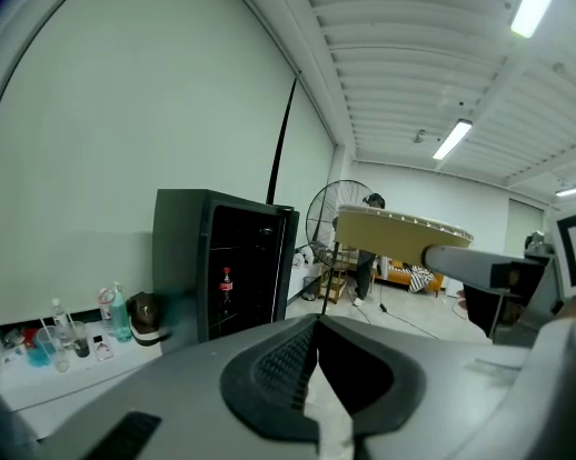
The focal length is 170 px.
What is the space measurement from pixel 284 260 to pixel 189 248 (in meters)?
0.39

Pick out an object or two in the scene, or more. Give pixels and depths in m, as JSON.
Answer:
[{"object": "container", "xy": [398, 232], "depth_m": 0.135}, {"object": "cola bottle", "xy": [227, 282], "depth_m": 0.695}]

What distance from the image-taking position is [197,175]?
3.041 feet

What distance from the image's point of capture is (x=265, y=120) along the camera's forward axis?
1321 millimetres

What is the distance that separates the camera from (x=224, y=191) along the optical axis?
112.7 centimetres

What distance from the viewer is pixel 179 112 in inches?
28.79

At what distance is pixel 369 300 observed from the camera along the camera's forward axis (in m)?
2.24

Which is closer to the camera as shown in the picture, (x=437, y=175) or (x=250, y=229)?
(x=250, y=229)

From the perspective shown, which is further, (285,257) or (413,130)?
(413,130)

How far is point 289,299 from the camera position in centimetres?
214.2

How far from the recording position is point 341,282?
246.7cm

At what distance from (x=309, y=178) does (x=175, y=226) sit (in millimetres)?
2094

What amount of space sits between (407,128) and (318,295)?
3.22 metres

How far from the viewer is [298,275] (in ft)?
7.39

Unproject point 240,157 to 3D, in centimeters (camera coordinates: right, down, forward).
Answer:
(-35.9, -53.9, 119.6)

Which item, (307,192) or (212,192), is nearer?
(212,192)

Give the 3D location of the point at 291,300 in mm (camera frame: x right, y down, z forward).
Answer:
(38, 961, 2186)

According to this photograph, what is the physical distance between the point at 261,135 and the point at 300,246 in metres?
1.63
